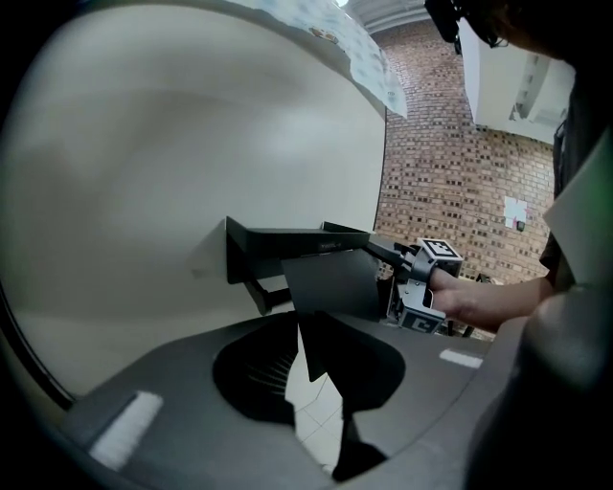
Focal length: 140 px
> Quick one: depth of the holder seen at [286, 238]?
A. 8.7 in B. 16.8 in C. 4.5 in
C
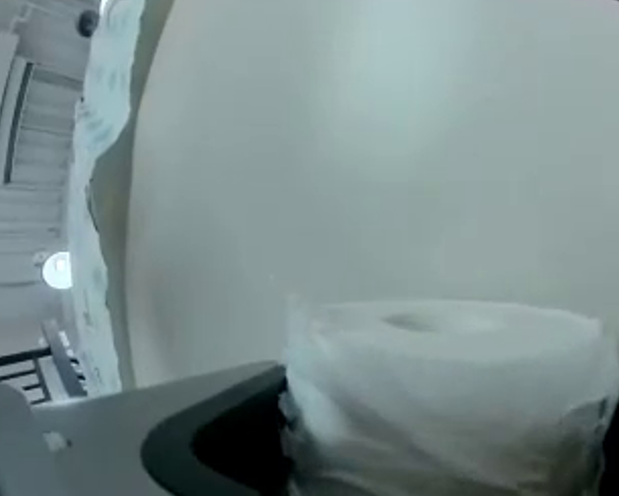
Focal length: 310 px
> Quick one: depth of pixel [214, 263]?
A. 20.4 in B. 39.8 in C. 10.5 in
C
